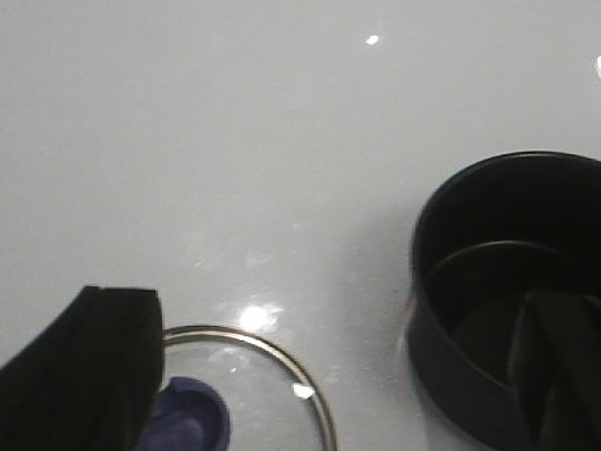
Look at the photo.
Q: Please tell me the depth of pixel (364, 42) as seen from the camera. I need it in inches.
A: 23.8 inches.
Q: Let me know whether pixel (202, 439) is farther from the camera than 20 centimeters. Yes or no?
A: Yes.
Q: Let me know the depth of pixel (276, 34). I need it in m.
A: 0.614 meters.
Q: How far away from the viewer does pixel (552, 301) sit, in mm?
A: 106 millimeters.
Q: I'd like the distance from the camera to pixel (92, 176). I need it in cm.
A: 50.9 centimeters.
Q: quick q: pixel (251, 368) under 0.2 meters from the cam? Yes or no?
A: No.
